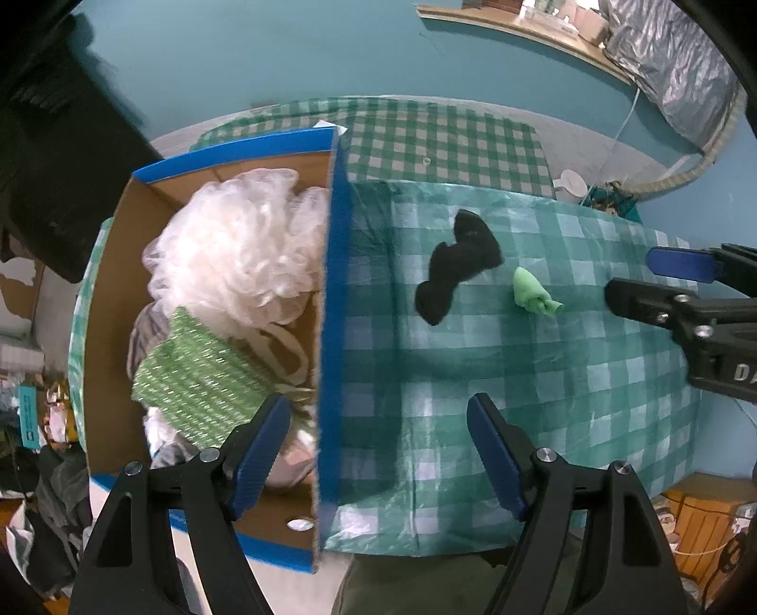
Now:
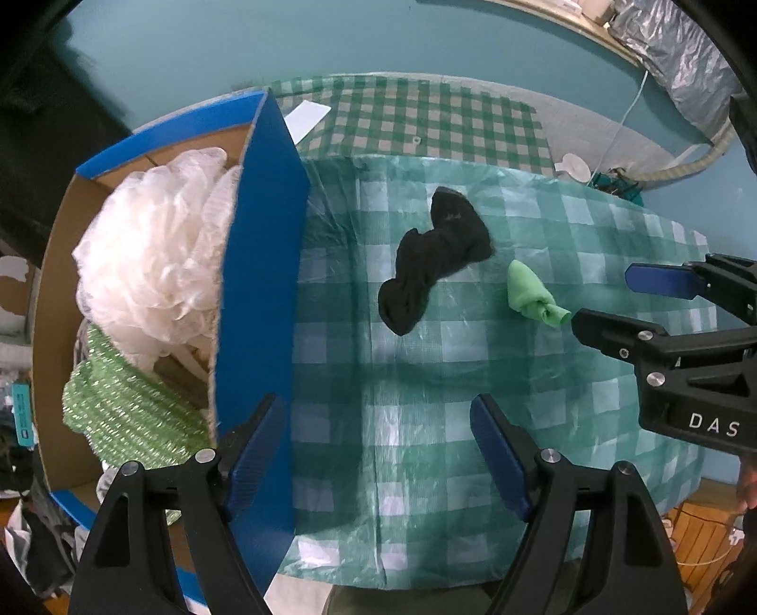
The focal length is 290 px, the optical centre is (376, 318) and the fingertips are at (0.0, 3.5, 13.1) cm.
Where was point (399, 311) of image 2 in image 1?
[432, 306]
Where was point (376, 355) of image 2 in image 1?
[413, 342]
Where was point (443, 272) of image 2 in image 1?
[465, 276]
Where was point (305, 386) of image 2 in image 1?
[354, 369]
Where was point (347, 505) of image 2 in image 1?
[387, 472]
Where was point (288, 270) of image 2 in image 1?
[341, 273]
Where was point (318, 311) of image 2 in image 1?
[365, 307]
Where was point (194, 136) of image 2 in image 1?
[265, 157]
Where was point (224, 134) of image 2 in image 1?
[294, 157]
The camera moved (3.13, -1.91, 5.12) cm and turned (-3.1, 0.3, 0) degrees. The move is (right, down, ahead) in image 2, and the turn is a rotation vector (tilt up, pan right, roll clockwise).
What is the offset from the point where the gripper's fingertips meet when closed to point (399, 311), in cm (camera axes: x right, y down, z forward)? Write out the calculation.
In image 1: (432, 306)
Lens distortion: small
With the camera's turn undone = (432, 306) rotated by (3.1, -0.3, 0) degrees = (431, 290)
Parallax in x = 431 - 399 = 32 px
Pixels from centre = 431 - 376 = 55 px
Depth = (focal length * move right - pixels from centre * move ahead) / parallax = (290 * 3.13 - 55 * 5.12) / 32 = (907.7 - 281.6) / 32 = 626.1 / 32 = 19.6 cm
Right of the camera = (x - centre x) * depth / focal length = (399 - 376) * 19.6 / 290 = 1.6 cm
Down from the camera = (y - centre y) * depth / focal length = (311 - 318) * 19.6 / 290 = -0.5 cm
From the fingertips = (right, down, depth) - fingertips = (1.6, -0.5, 19.6) - (0.0, 3.5, 13.1) = (1.6, -4.0, 6.5) cm
Between the fingers? no
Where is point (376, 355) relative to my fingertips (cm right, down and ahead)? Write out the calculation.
In image 1: (413, 342)
Lens distortion: small
With the camera's turn undone = (413, 342) rotated by (3.1, -0.3, 0) degrees = (411, 326)
Parallax in x = 411 - 376 = 35 px
Pixels from centre = 411 - 376 = 35 px
Depth = (focal length * move right - pixels from centre * move ahead) / parallax = (290 * 3.13 - 35 * 5.12) / 35 = (907.7 - 179.2) / 35 = 728.5 / 35 = 20.8 cm
Right of the camera = (x - centre x) * depth / focal length = (376 - 376) * 20.8 / 290 = 0.0 cm
Down from the camera = (y - centre y) * depth / focal length = (355 - 318) * 20.8 / 290 = 2.7 cm
From the fingertips = (right, down, depth) - fingertips = (0.0, 2.7, 20.8) - (0.0, 3.5, 13.1) = (0.0, -0.8, 7.7) cm
Between the fingers? no
